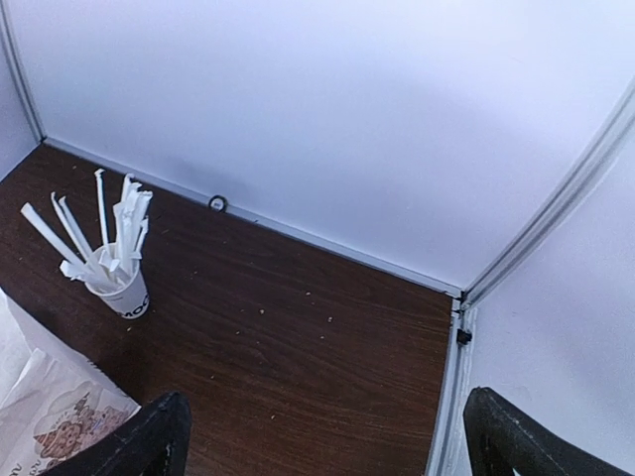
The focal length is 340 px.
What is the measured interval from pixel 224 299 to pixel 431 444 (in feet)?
1.35

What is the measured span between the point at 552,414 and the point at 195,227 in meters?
0.65

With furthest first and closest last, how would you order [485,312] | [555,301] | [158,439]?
[485,312] > [555,301] > [158,439]

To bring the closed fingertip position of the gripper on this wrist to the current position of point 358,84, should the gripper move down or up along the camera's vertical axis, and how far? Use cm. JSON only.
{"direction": "up", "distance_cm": 25.7}

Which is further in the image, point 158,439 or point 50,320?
point 50,320

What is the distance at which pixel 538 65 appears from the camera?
314 mm

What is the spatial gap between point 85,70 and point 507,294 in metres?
0.93

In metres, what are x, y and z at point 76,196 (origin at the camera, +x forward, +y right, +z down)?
(0.601, -0.540, -0.086)

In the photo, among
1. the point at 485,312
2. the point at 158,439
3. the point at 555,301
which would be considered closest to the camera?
the point at 158,439

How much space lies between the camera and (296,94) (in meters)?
0.46

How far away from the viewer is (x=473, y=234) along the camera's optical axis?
541 mm

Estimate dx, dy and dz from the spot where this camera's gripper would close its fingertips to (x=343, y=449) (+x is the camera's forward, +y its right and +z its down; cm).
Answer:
(32.8, 2.9, 25.6)

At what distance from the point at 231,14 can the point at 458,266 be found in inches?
22.69

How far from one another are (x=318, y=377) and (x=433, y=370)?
19.6 centimetres

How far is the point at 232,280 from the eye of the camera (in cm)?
56.2

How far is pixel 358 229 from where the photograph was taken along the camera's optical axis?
621 millimetres

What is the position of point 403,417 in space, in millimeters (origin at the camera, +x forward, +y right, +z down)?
(462, 126, 284)

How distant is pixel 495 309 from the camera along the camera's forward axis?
0.54 m

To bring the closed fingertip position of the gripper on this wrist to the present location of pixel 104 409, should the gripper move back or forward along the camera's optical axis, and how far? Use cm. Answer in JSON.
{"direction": "forward", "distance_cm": 21.0}

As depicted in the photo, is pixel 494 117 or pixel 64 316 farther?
pixel 64 316

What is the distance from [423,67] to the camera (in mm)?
374

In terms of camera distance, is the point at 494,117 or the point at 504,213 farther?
the point at 504,213

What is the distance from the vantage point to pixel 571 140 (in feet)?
1.18

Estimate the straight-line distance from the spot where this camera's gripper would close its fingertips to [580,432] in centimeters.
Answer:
34.2

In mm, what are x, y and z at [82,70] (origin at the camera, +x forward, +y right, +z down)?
(523, -503, -346)

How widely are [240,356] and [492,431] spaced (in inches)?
18.13

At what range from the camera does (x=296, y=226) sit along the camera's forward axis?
0.67m
